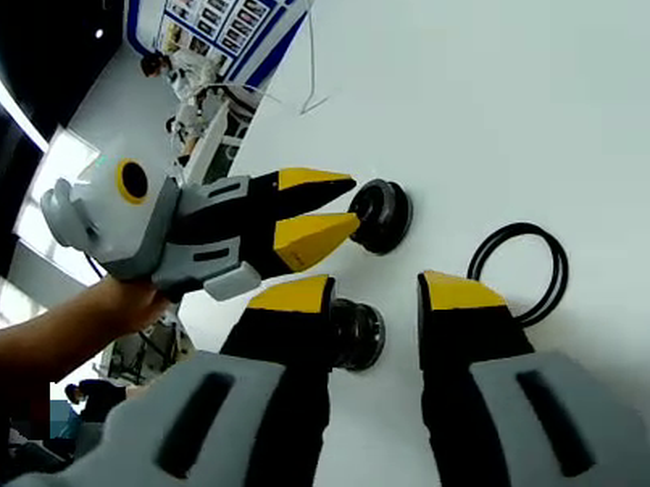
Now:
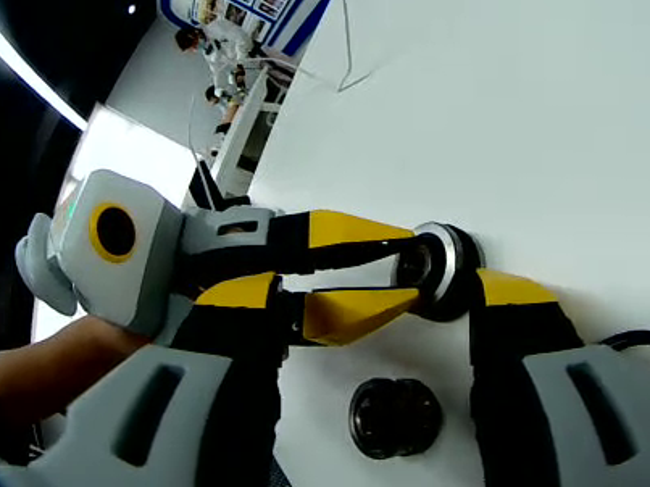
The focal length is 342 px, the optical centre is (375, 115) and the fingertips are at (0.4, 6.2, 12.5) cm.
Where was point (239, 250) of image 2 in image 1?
[226, 203]
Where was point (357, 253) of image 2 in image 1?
[316, 197]
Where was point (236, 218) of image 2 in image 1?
[222, 185]
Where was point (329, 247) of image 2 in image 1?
[293, 188]
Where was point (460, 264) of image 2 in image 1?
[392, 211]
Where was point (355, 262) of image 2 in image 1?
[316, 206]
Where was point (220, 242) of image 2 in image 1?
[210, 201]
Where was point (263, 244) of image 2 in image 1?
[245, 195]
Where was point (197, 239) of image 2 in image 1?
[191, 203]
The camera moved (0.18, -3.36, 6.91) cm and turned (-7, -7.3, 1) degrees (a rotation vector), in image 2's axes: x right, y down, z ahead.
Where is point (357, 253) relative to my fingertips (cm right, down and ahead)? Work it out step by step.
In image 1: (316, 197)
Lens distortion: small
Corrected for the turn = (316, 197) rotated by (7, 7.3, -1) degrees = (362, 154)
Parallax in y = 154 - 253 = -99 px
Pixels from centre = 154 - 115 = 39 px
Depth = (focal length × move down - pixels from centre × move ahead) / parallax = (342 × (-3.36) - 39 × 6.91) / (-99) = (-1149.12 - 269.49) / (-99) = -1418.61 / (-99) = 14.3 cm
Right of the camera ≈ -0.8 cm
Down from the camera ≈ 6.1 cm
From the fingertips = (right, down, depth) - fingertips = (-0.8, 6.1, 14.3) - (0.4, 6.2, 12.5) = (-1.2, -0.1, 1.8) cm
Between the fingers? no
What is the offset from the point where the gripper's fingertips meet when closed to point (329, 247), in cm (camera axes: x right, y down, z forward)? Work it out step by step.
In image 1: (293, 188)
Lens distortion: small
Corrected for the turn = (293, 188) rotated by (7, 7.3, -1) degrees = (340, 145)
Parallax in y = 145 - 247 = -102 px
Pixels from centre = 145 - 115 = 30 px
Depth = (focal length × move down - pixels from centre × move ahead) / parallax = (342 × (-3.36) - 30 × 6.91) / (-102) = (-1149.12 - 207.3) / (-102) = -1356.42 / (-102) = 13.3 cm
Right of the camera ≈ -1.9 cm
Down from the camera ≈ 5.5 cm
From the fingertips = (right, down, depth) - fingertips = (-1.9, 5.5, 13.3) - (0.4, 6.2, 12.5) = (-2.3, -0.7, 0.8) cm
Between the fingers? maybe
